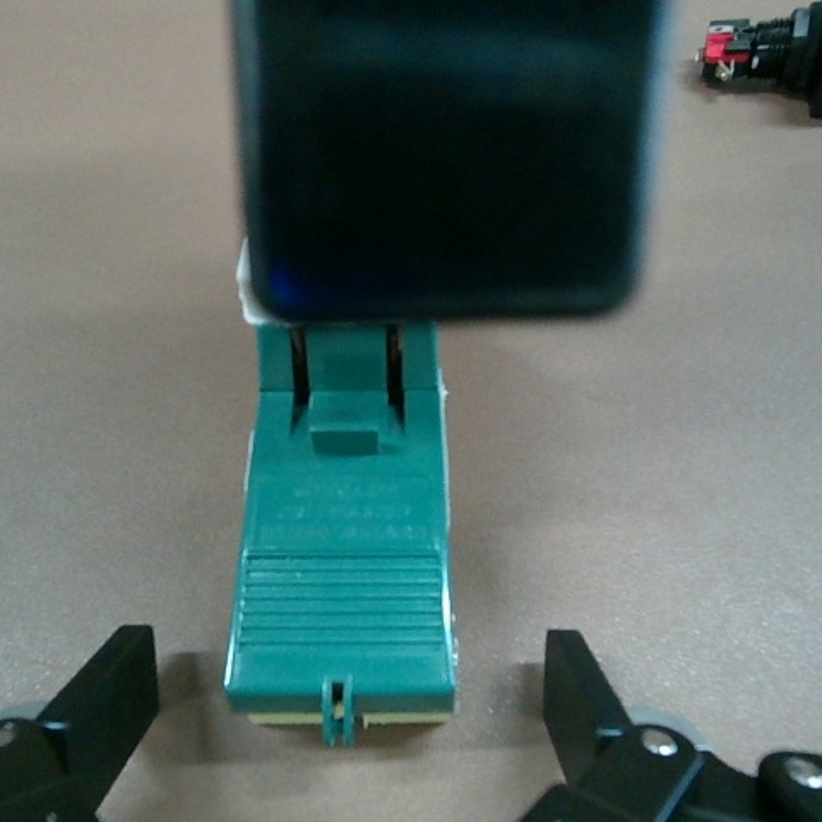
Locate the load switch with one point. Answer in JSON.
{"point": [343, 565]}
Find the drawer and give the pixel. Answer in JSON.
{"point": null}
